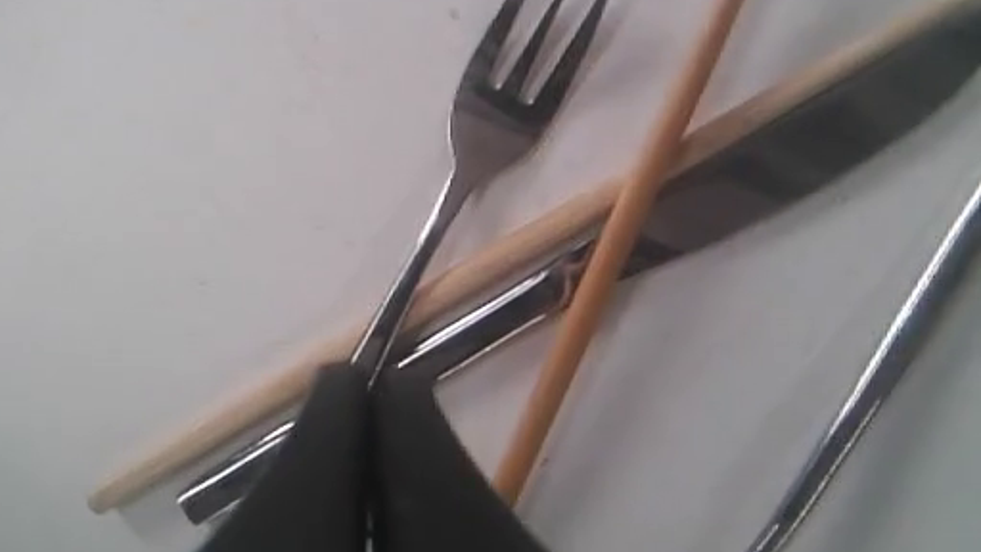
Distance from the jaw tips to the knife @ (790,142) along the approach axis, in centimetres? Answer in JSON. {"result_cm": 11.0}
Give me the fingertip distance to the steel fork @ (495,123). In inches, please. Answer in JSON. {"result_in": 5.0}
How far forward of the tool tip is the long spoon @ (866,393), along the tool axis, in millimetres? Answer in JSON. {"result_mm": 90}
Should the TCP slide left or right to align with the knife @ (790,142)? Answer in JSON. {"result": "right"}
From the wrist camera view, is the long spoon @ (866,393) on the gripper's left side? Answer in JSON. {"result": false}
